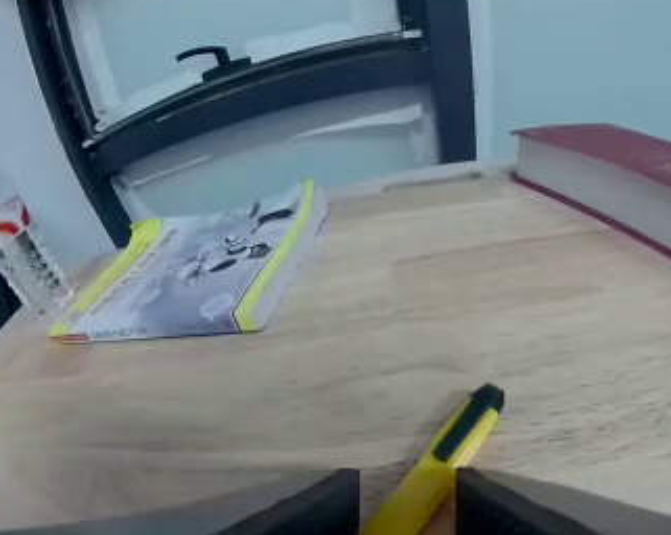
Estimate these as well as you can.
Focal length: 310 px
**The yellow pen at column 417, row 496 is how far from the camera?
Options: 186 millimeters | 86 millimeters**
86 millimeters

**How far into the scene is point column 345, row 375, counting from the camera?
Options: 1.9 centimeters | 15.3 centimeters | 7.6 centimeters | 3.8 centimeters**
15.3 centimeters

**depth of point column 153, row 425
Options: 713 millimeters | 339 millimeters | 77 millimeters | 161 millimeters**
161 millimeters

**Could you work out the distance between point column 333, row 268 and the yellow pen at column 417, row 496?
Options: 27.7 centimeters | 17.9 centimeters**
17.9 centimeters

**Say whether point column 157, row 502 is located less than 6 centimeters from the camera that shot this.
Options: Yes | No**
No

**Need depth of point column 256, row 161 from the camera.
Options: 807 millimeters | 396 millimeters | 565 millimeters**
807 millimeters

